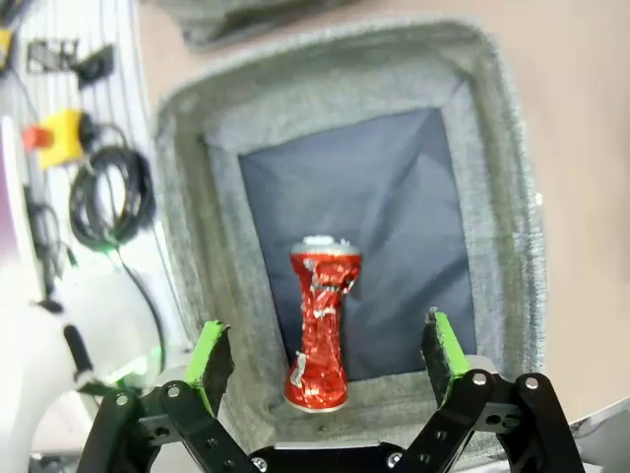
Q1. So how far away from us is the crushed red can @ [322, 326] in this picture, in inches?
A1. 9.7 in

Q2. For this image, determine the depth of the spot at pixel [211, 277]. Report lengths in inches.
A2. 9.8 in

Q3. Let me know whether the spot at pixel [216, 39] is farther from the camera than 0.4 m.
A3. no

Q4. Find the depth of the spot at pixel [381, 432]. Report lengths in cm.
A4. 25.0 cm

